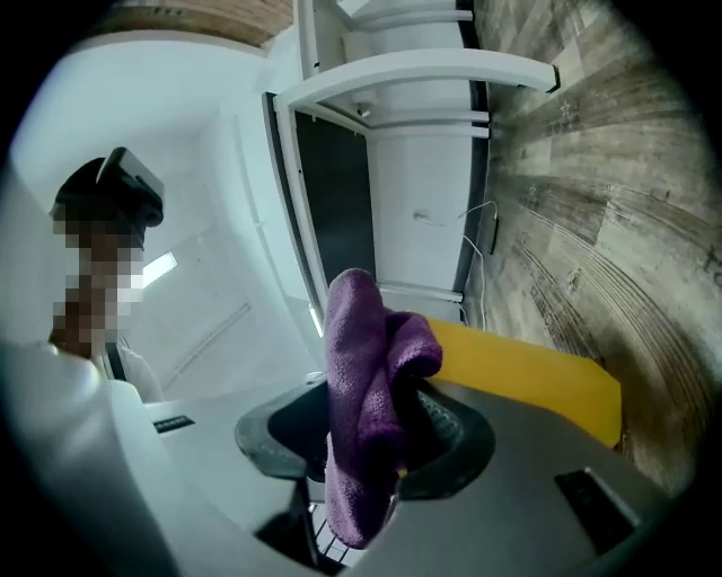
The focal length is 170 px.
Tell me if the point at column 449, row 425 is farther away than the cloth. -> no
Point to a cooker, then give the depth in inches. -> I can't answer that: there isn't a cooker in the photo.
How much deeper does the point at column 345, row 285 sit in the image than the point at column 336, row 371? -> Just about 0.9 inches.
